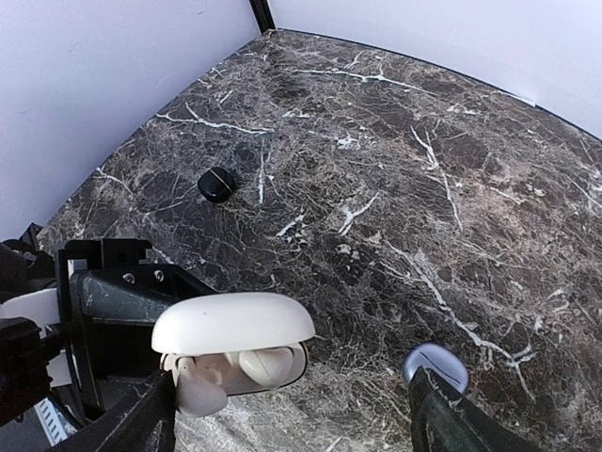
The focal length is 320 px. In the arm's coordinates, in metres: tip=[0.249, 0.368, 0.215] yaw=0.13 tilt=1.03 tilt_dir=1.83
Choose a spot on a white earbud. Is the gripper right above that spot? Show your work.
White earbud: pixel (268, 366)
Where the gripper would land: (341, 403)
Offset right in the image ≈ -0.009 m
Offset up in the image ≈ 0.008 m
Image right, in the arm's axes = (cos(yaw), sin(yaw)) = (cos(0.13), sin(0.13)) = (0.992, 0.130)
Image up, in the arm's axes = (-sin(yaw), cos(yaw)) = (-0.130, 0.992)
Move = offset right × image right + offset up × image up = -0.009 × (0.992, 0.130) + 0.008 × (-0.130, 0.992) = (-0.010, 0.007) m
New position = tip + move = (0.249, 0.368) + (-0.010, 0.007) = (0.239, 0.375) m
Length of the move = √((-0.010)² + 0.007²) = 0.012 m
Lined up (within 0.02 m)? 0.012 < 0.02, so yes
